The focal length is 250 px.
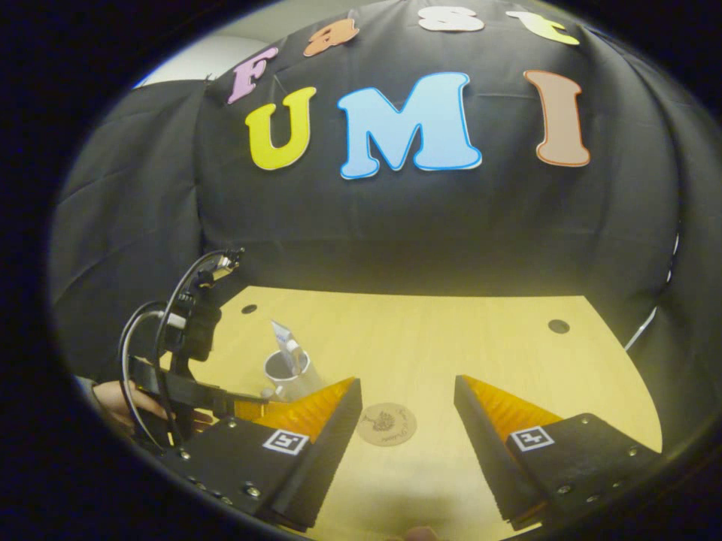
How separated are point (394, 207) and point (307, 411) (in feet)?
1.78

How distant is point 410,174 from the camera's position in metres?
0.52

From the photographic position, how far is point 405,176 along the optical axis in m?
0.52

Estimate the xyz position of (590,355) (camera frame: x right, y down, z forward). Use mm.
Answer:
(418, 183, 272)

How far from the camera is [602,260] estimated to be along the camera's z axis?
37.1 cm

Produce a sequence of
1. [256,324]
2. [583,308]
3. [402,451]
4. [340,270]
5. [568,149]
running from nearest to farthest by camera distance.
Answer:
[402,451] < [568,149] < [583,308] < [256,324] < [340,270]

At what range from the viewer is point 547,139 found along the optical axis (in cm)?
33.9

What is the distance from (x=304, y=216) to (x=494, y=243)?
0.54 metres

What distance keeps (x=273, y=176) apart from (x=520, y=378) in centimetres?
87.4

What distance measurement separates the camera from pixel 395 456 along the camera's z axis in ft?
0.74

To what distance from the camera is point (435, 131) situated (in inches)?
17.26

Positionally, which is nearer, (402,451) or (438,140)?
(402,451)

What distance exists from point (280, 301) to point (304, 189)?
0.39m

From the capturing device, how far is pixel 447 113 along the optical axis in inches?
16.12

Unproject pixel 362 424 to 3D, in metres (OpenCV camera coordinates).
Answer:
(-0.010, 0.253, 0.289)

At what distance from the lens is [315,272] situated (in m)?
0.77

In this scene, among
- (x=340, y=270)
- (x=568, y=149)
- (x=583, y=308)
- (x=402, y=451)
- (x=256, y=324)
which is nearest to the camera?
(x=402, y=451)

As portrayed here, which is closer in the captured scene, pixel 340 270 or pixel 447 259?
pixel 447 259

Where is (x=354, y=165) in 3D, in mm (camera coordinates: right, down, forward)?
(-27, -307, 577)

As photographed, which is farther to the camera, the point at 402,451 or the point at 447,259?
the point at 447,259

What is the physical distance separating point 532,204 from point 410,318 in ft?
1.37

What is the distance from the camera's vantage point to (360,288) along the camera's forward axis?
28.22 inches

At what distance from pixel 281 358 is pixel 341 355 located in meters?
0.14
